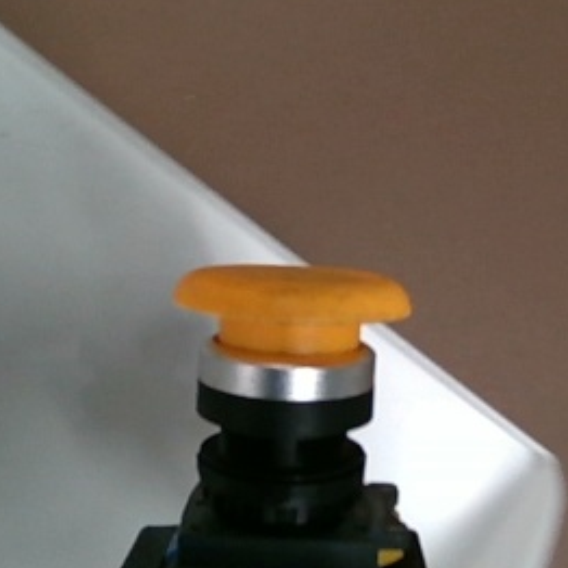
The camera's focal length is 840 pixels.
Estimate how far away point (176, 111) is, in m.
0.462
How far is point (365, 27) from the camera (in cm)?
47.3
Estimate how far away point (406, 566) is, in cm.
14.0
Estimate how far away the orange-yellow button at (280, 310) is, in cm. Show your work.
Real size ≈ 3.7 cm
Edges: (189, 308), (405, 315)
Apparent size = √((405 − 189)² + (315 − 308)²) = 216 px
Distance = focal length × real size / apparent size = 840 × 3.7 / 216 = 14.4 cm
